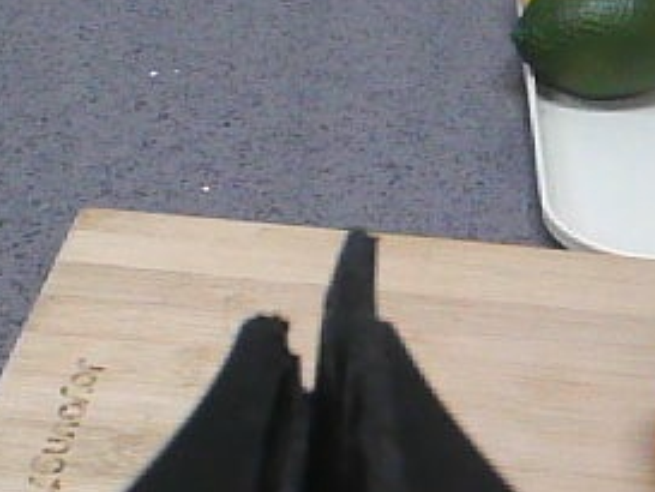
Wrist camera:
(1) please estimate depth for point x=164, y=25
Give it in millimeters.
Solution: Looks like 609 mm.
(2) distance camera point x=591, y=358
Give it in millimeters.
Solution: 391 mm or so.
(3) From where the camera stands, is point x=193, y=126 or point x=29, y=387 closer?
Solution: I'd say point x=29, y=387.
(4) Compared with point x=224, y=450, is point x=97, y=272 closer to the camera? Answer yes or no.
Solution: No.
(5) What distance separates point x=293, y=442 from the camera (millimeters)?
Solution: It's roughly 111 mm from the lens.
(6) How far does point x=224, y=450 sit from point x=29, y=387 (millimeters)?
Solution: approx 285 mm
